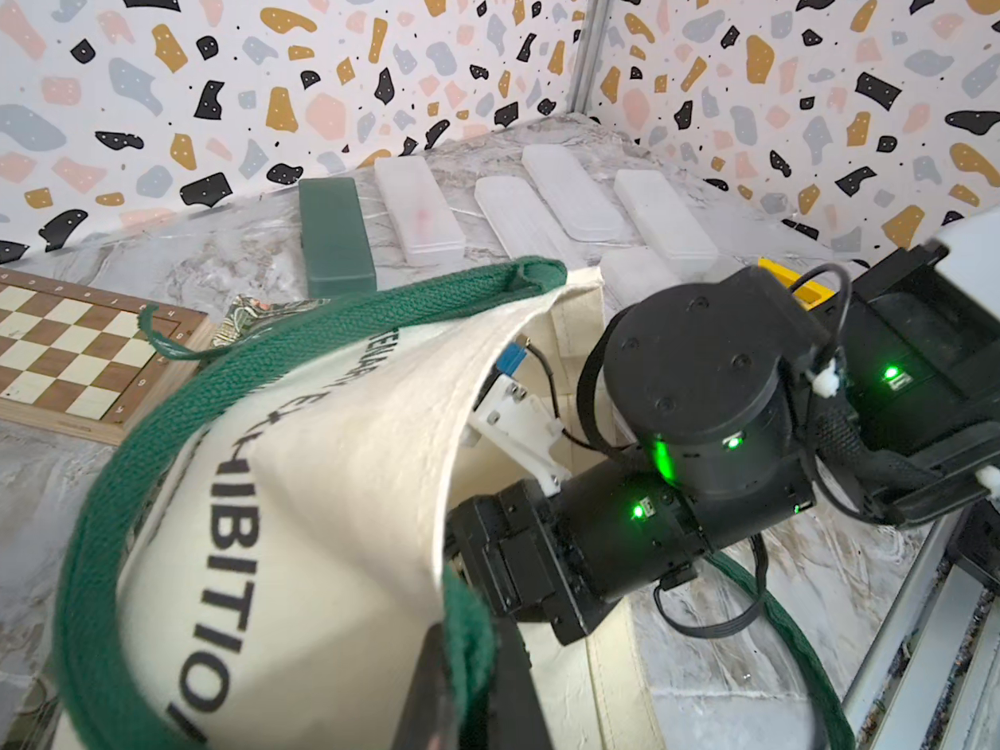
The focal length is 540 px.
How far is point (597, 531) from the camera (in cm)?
23.2
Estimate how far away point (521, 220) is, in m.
0.67
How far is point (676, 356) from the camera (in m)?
0.19
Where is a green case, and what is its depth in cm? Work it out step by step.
Position in the image: (333, 238)
Edges: (302, 241), (365, 232)
Size in pixels = √((365 - 302)² + (241 - 232)²) = 64 px
True size ≈ 6.7 cm
Depth = focal length × true size / size in pixels = 540 × 6.7 / 64 = 56.5 cm
